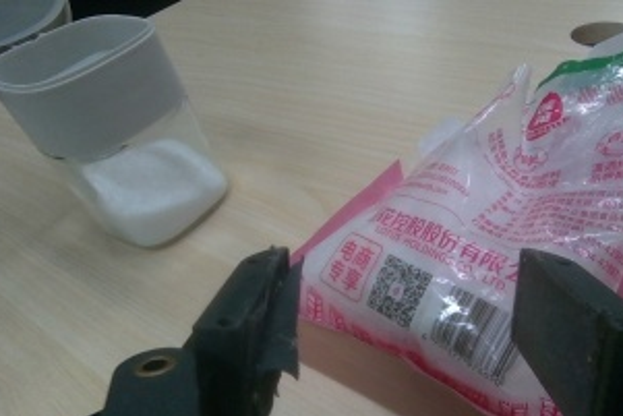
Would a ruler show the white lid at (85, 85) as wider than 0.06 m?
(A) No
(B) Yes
B
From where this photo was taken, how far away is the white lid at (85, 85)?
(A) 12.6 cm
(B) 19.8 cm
B
